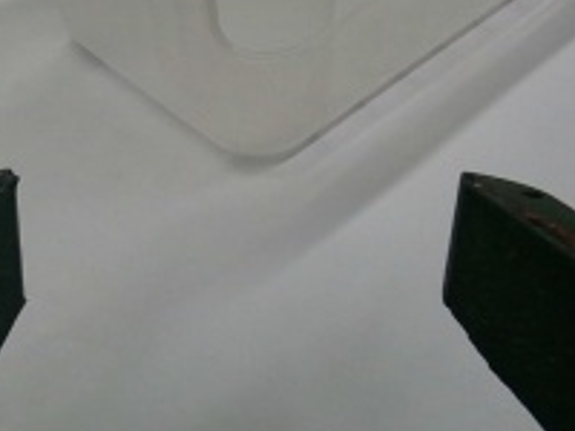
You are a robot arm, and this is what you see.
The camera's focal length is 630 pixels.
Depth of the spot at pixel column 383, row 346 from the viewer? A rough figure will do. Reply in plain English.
17 centimeters.
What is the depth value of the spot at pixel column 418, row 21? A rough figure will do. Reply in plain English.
Somewhere near 22 centimeters.
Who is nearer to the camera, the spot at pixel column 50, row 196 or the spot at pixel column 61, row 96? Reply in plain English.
The spot at pixel column 50, row 196 sits closer.
